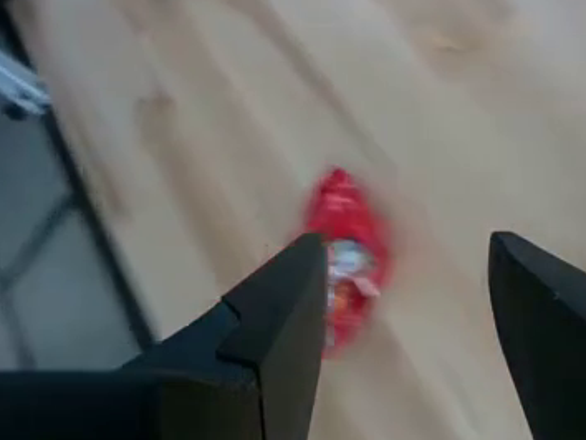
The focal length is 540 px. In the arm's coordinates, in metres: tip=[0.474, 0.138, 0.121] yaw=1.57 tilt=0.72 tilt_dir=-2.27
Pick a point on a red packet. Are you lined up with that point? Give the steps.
Red packet: at (343, 217)
Spot straight below the gripper: (574, 238)
Offset right in the image ≈ -0.098 m
Offset up in the image ≈ 0.008 m
Image right, in the arm's axes = (cos(yaw), sin(yaw)) = (cos(1.57), sin(1.57)) = (0.001, 1.000)
Image up, in the arm's axes = (-sin(yaw), cos(yaw)) = (-1.000, 0.001)
Move = offset right · image right + offset up · image up = -0.098 · (0.001, 1.000) + 0.008 · (-1.000, 0.001) = (-0.008, -0.098) m
New position = tip + move = (0.474, 0.138) + (-0.008, -0.098) = (0.466, 0.040) m
Distance to move = √((-0.008)² + (-0.098)²) = 0.098 m
Lined up (within 0.02 m)? 0.098 ≥ 0.02, so no
